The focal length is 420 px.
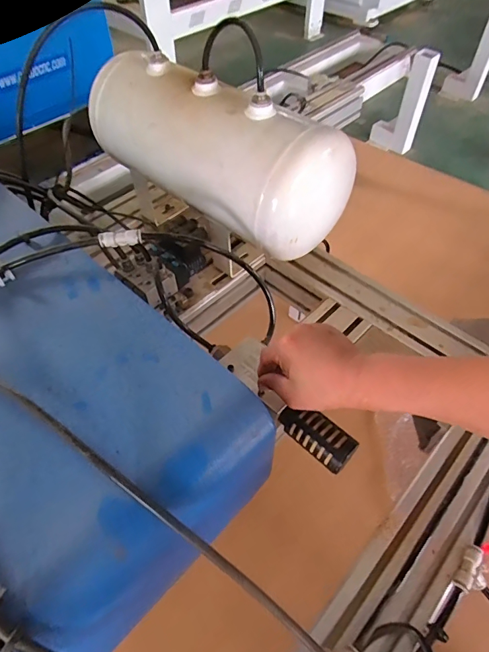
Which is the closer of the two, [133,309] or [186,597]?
[133,309]

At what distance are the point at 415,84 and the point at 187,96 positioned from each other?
2173 millimetres

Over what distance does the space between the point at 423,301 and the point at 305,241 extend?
0.718 metres

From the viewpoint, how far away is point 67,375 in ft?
1.144

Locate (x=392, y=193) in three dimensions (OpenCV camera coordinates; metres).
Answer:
(0.391, -0.349, 1.101)

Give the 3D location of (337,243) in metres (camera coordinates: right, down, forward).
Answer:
(0.256, -0.227, 1.153)

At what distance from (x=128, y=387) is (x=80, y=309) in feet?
0.336

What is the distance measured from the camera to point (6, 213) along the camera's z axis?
1.596 feet

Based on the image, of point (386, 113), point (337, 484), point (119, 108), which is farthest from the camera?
point (386, 113)

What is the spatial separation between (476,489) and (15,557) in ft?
1.380

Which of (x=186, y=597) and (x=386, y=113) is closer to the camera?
(x=186, y=597)

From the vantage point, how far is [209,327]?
0.635 metres

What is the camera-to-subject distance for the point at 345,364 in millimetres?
365

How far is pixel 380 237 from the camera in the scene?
112.3 centimetres

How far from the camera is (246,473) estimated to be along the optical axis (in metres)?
0.339

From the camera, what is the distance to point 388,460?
27.22 inches

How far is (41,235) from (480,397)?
444 mm

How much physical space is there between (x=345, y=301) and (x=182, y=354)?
318 millimetres

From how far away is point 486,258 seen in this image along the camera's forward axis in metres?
1.022

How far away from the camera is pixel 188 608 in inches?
19.52

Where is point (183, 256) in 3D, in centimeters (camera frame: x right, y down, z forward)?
(-8.3, -9.3, 56.5)

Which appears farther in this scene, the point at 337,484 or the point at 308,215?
the point at 337,484

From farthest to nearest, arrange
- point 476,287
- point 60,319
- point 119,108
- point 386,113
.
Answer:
point 386,113 > point 476,287 > point 119,108 > point 60,319
